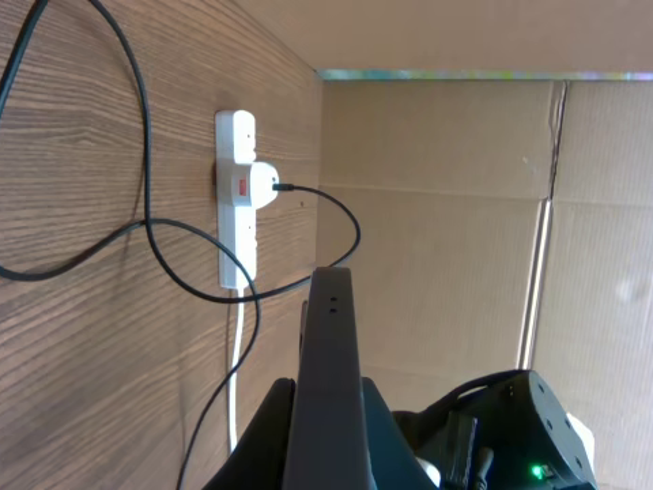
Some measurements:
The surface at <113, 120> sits 330 millimetres from the camera.
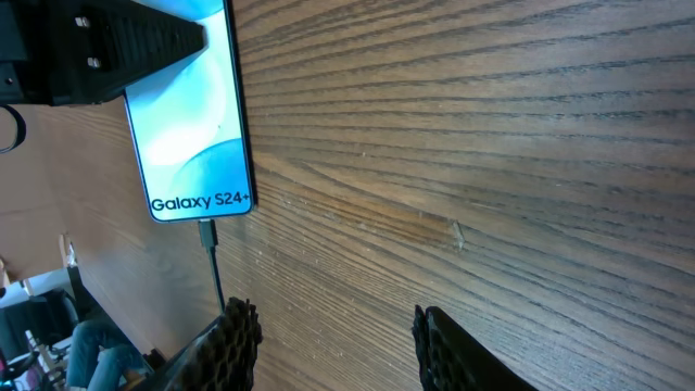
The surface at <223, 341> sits 71 millimetres from the camera.
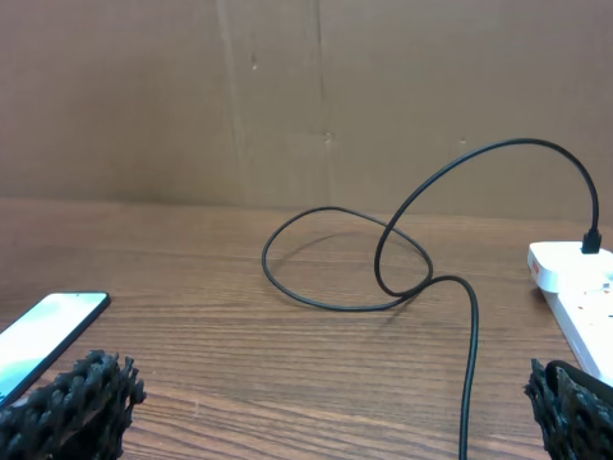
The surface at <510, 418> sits 280 millimetres from the camera.
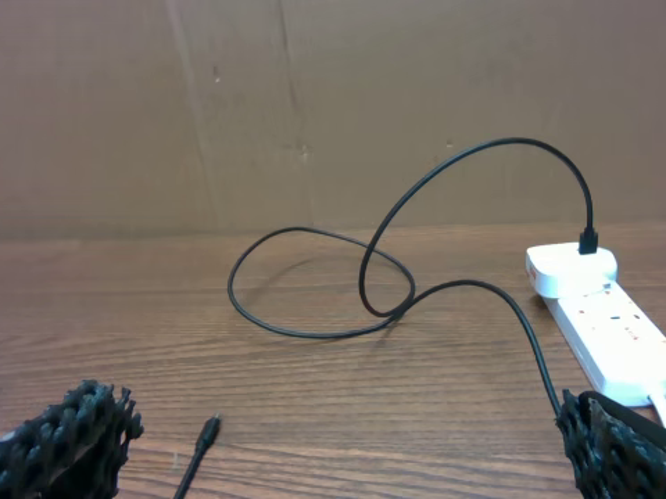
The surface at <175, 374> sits 399 millimetres from the camera.
